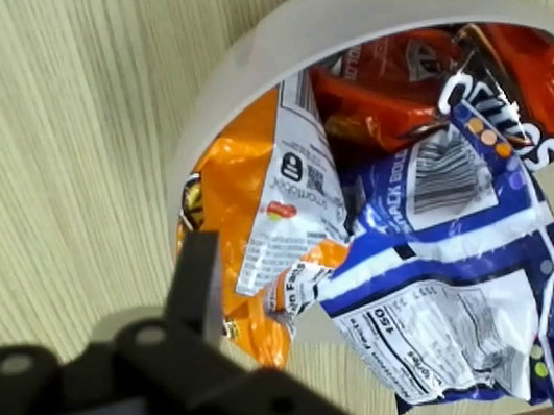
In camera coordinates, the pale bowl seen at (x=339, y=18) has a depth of 25.1 cm.
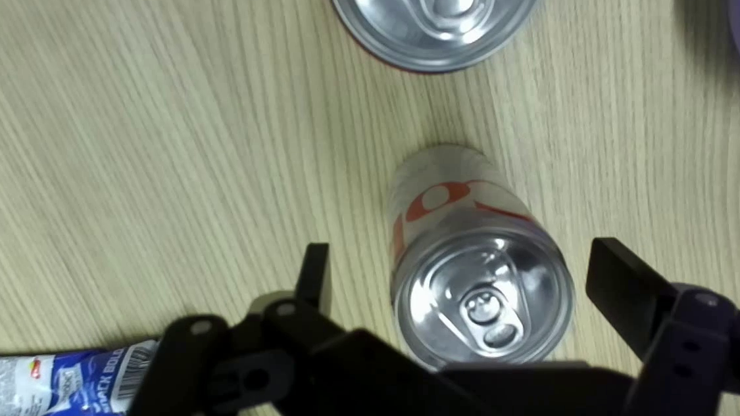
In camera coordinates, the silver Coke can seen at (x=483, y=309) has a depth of 14.5 cm.
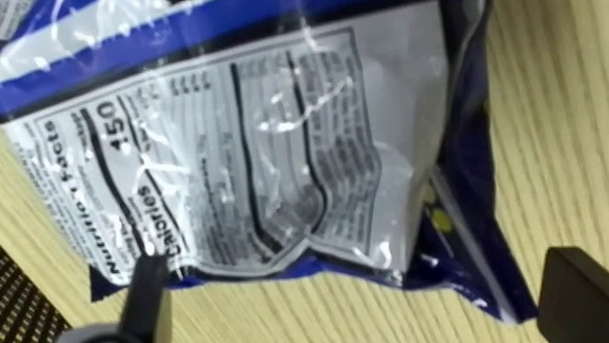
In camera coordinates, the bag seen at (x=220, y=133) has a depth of 14.5 cm.
